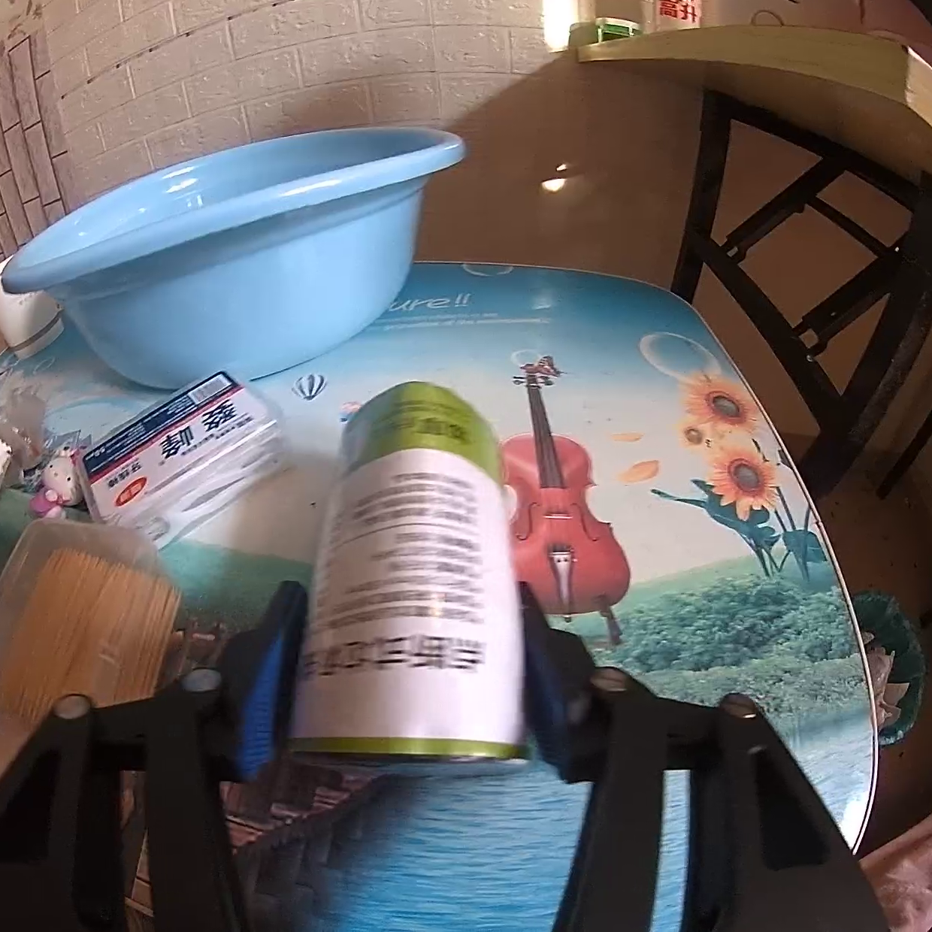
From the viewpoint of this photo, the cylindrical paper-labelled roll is nine centimetres away.
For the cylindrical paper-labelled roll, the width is four centimetres.
